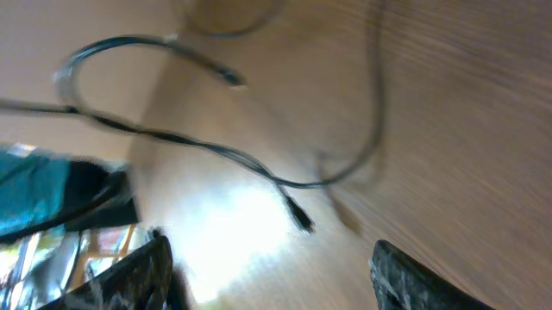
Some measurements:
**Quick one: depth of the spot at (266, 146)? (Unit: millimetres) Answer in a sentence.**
The spot at (266, 146) sits 385 millimetres from the camera.

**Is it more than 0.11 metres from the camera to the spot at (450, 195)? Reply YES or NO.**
YES

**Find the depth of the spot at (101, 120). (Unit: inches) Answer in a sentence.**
Along the camera's viewing axis, the spot at (101, 120) is 29 inches out.

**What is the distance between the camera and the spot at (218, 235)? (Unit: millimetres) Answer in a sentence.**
The z-distance from the camera to the spot at (218, 235) is 431 millimetres.

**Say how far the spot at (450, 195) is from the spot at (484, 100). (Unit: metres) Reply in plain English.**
Straight-line distance, the spot at (450, 195) to the spot at (484, 100): 0.08 metres.

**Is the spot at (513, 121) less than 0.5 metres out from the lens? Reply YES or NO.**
YES

